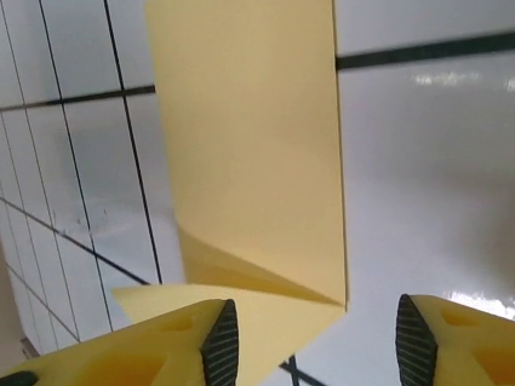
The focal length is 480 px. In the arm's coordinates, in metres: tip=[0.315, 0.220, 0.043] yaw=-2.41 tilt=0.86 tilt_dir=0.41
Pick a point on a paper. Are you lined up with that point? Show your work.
Paper: at (247, 116)
Where the gripper would land if it went straight down: (414, 269)
Gap right in the image ≈ -0.062 m
Gap up in the image ≈ 0.030 m
Image right, in the arm's axes = (cos(yaw), sin(yaw)) = (cos(-2.41), sin(-2.41)) = (-0.744, -0.668)
Image up, in the arm's axes = (-sin(yaw), cos(yaw)) = (0.668, -0.744)
Move = gap right × image right + gap up × image up = -0.062 × (-0.744, -0.668) + 0.030 × (0.668, -0.744) = (0.066, 0.019) m
Target = tip + move = (0.315, 0.220) + (0.066, 0.019) = (0.381, 0.239) m
Length of the move = √(0.066² + 0.019²) = 0.069 m
Lined up (within 0.02 m)? 0.069 ≥ 0.02, so no
